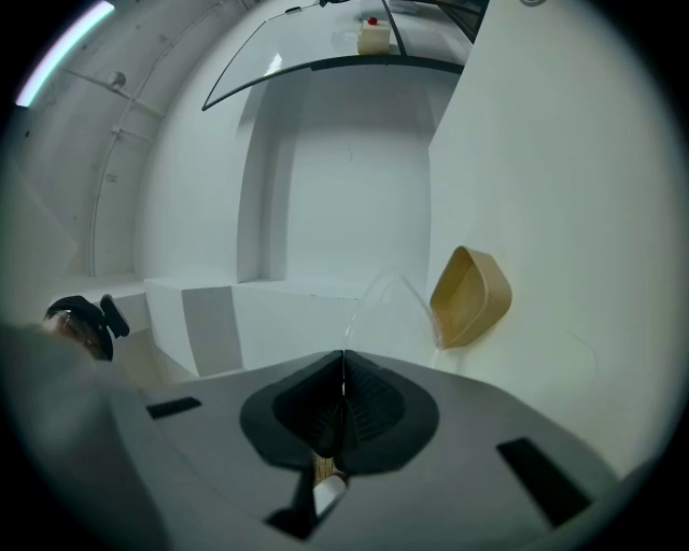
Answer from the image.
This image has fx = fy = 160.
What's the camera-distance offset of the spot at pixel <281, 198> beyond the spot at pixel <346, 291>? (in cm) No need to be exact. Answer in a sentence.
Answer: The spot at pixel <281, 198> sits 11 cm further back.
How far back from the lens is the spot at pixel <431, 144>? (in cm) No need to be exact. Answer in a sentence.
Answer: The camera is 39 cm from the spot at pixel <431, 144>.
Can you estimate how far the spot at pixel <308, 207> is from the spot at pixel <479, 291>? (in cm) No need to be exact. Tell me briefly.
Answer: 69 cm
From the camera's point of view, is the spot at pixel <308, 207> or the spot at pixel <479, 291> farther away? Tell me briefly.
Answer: The spot at pixel <308, 207>, I'd say.
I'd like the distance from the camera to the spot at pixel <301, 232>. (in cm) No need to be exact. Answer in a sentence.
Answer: The spot at pixel <301, 232> sits about 70 cm away.
